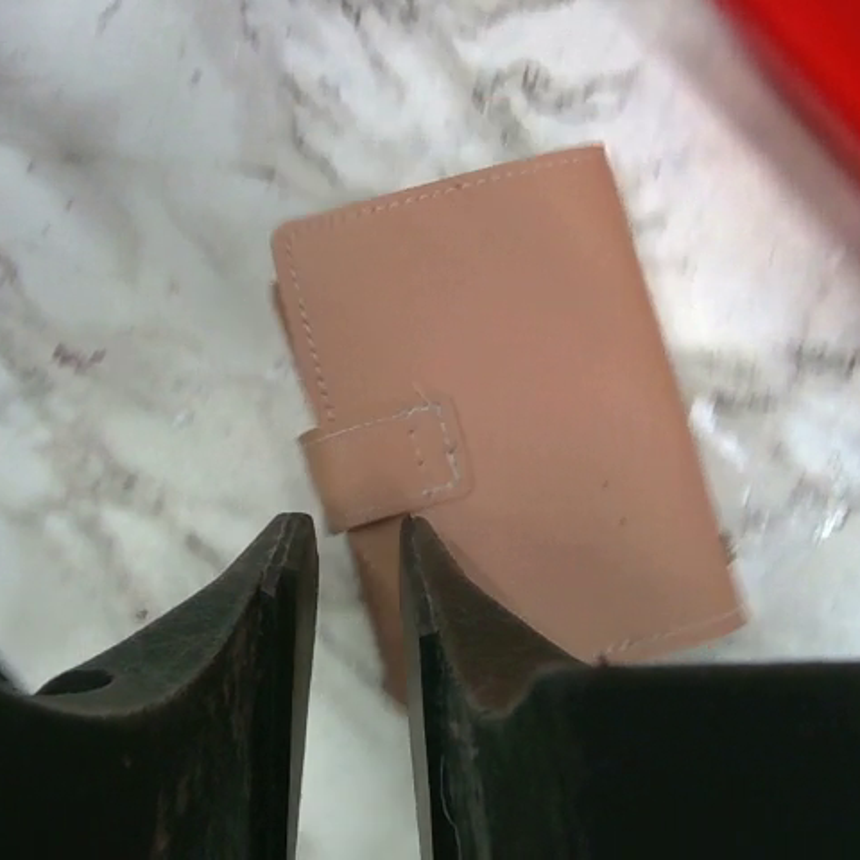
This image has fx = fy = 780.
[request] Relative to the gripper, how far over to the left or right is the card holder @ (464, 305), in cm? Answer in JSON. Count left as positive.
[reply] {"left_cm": -2.2}
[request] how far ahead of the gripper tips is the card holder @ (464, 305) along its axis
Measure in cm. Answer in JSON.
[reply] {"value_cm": 4.2}
